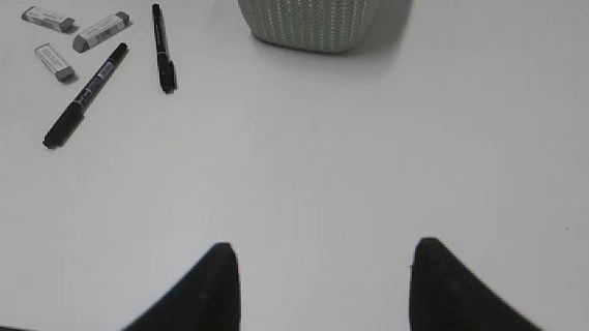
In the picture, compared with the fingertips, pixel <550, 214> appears higher.
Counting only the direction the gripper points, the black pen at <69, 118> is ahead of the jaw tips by 33.3 centimetres.
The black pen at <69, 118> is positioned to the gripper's left.
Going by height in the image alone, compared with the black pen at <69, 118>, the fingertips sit lower.
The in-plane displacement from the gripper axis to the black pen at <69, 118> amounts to 22.0 centimetres left and 7.0 centimetres down.
